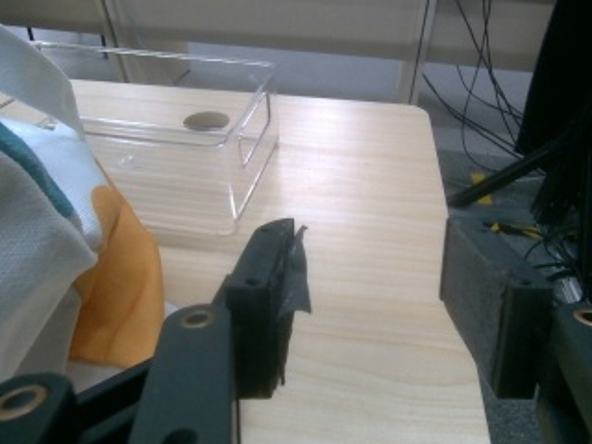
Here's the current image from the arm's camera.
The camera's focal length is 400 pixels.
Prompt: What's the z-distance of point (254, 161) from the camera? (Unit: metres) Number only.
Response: 0.362

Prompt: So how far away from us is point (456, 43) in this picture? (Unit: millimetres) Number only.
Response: 1419

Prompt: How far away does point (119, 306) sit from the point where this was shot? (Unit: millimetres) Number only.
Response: 248

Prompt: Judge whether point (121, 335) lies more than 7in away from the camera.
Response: yes

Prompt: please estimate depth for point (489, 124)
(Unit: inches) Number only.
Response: 70.9

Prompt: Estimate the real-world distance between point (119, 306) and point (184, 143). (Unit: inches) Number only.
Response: 4.7

